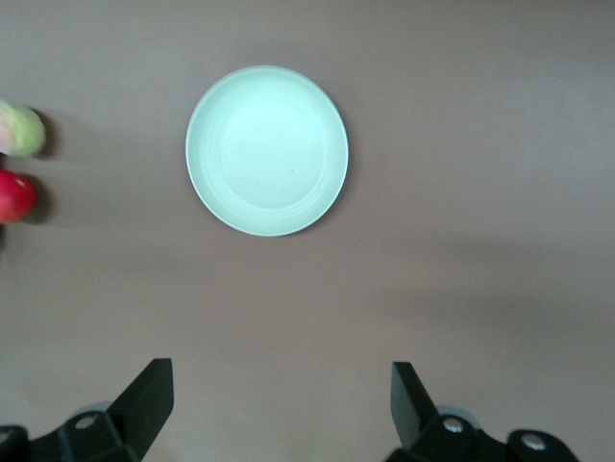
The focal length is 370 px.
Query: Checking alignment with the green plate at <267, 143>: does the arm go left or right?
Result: left
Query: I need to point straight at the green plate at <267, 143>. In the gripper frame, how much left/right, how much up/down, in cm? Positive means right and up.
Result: (-4.5, 14.1)
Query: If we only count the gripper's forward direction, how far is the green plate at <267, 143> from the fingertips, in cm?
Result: 37.9
